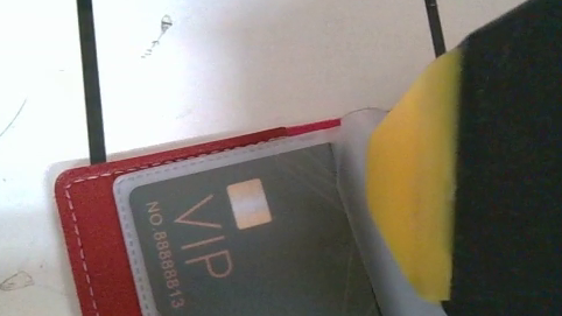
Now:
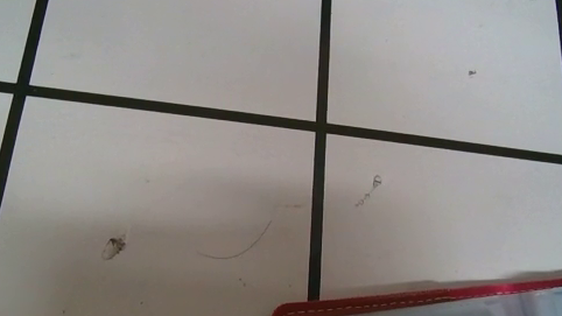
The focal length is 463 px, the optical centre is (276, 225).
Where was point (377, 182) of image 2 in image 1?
[166, 24]
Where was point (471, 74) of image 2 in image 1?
out of view
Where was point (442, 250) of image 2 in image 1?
[261, 94]
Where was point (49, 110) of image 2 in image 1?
out of view
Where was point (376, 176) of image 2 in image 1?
[164, 17]
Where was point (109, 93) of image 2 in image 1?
out of view
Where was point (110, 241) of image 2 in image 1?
out of view
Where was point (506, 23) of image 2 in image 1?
out of view
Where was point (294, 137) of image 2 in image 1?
out of view
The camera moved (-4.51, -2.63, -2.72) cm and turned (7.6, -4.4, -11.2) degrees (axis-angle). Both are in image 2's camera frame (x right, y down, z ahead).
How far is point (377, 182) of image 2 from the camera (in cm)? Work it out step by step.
Same point in image 1: (166, 24)
Lens distortion: small
Without the rotation = (166, 24) rotated by (-7.6, 4.4, 11.2) degrees = (240, 82)
Shift in x = 240 - 377 = -137 px
Pixels from centre = 240 - 276 = -36 px
Depth = (focal length * move right - pixels from centre * move ahead) / shift = (463 * (-4.51) - (-36) * (-2.72)) / (-137) = (-2088.13 - 97.92) / (-137) = -2186.05 / (-137) = 16.0 cm
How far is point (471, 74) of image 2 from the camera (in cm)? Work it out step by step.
Same point in image 1: out of view, so can't triangulate
Estimated depth: about 17.6 cm
